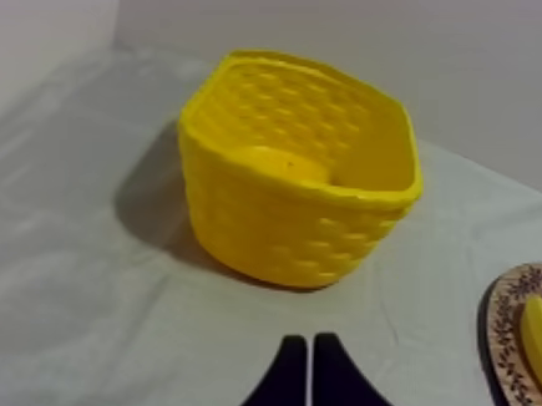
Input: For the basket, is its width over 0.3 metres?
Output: no
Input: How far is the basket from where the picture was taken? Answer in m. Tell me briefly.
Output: Around 0.533 metres.
